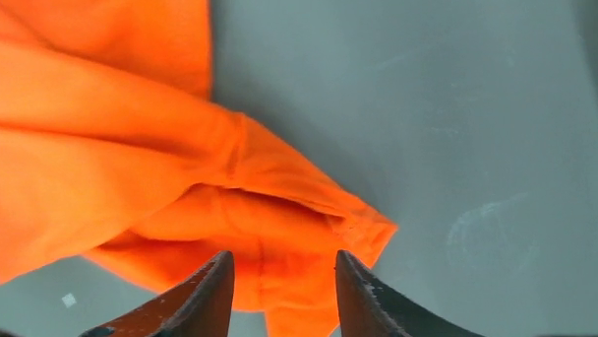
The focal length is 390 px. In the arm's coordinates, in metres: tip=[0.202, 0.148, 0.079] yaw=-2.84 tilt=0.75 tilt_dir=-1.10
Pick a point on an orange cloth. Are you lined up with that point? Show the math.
Orange cloth: pixel (111, 163)
Going straight down, the gripper lands at: (299, 235)
Offset right in the picture ~ -0.081 m
Offset up in the picture ~ 0.036 m
Picture right, in the arm's axes = (cos(yaw), sin(yaw)) = (cos(-2.84), sin(-2.84)) = (-0.955, -0.297)
Picture up, in the arm's axes = (-sin(yaw), cos(yaw)) = (0.297, -0.955)
Move = offset right * picture right + offset up * picture up = -0.081 * (-0.955, -0.297) + 0.036 * (0.297, -0.955) = (0.088, -0.010) m
Target = tip + move = (0.202, 0.148) + (0.088, -0.010) = (0.290, 0.138) m
Distance to move = sqrt(0.088**2 + (-0.010)**2) = 0.089 m
Lined up (within 0.02 m)? 0.089 >= 0.02, so no
